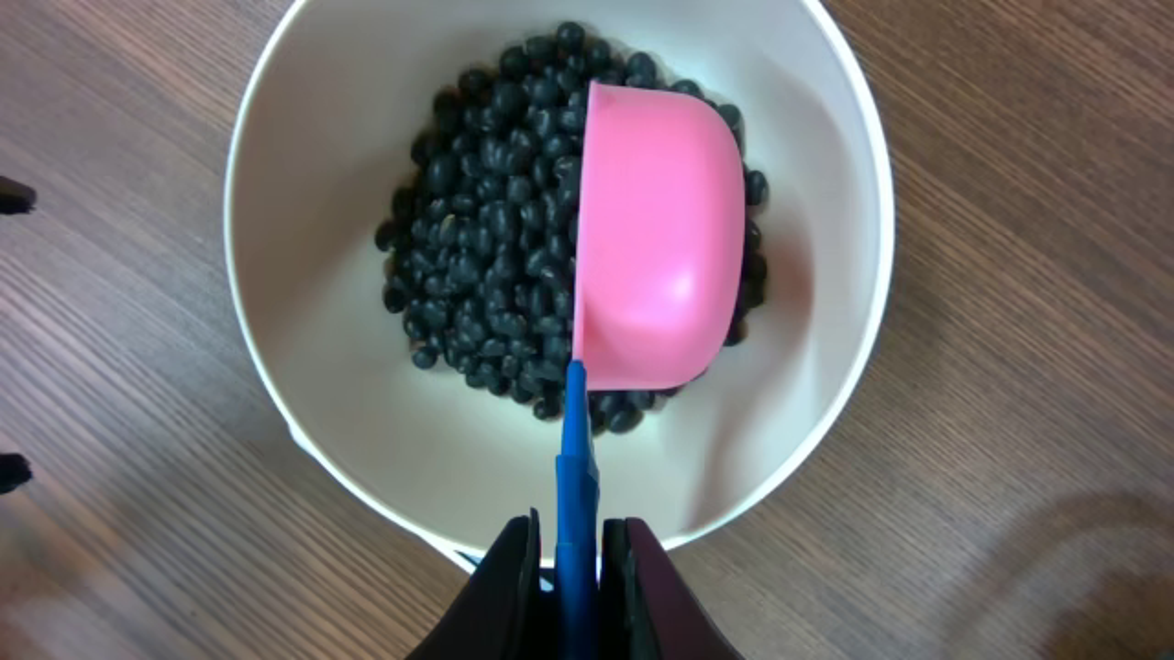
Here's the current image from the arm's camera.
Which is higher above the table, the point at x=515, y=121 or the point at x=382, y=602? It's the point at x=515, y=121.
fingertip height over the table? The tips are 0.16 m up.
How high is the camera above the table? The camera is at 0.25 m.
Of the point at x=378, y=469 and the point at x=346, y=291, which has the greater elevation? It's the point at x=378, y=469.
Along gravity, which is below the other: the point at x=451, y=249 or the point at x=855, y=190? The point at x=451, y=249 is lower.
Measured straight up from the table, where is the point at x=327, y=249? It's 0.07 m up.
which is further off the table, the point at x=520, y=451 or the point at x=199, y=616 It's the point at x=520, y=451.
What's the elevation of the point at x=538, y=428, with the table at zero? Its height is 0.05 m.
